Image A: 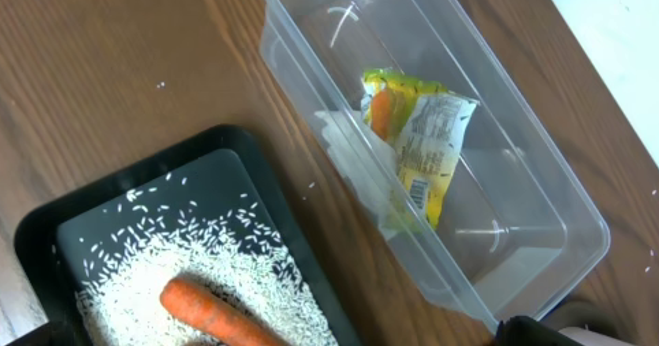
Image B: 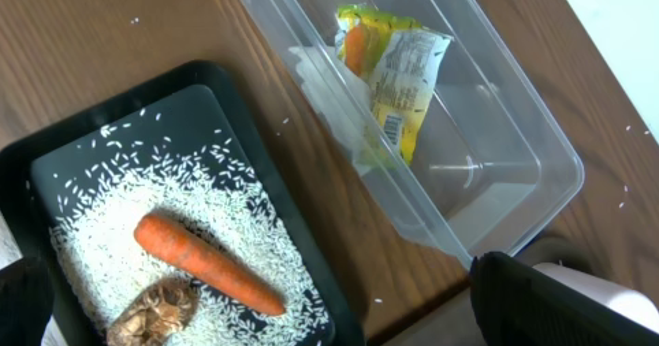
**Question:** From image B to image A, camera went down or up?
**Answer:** Up

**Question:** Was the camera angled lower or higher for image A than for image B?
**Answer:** Higher

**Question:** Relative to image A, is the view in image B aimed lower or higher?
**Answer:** Lower

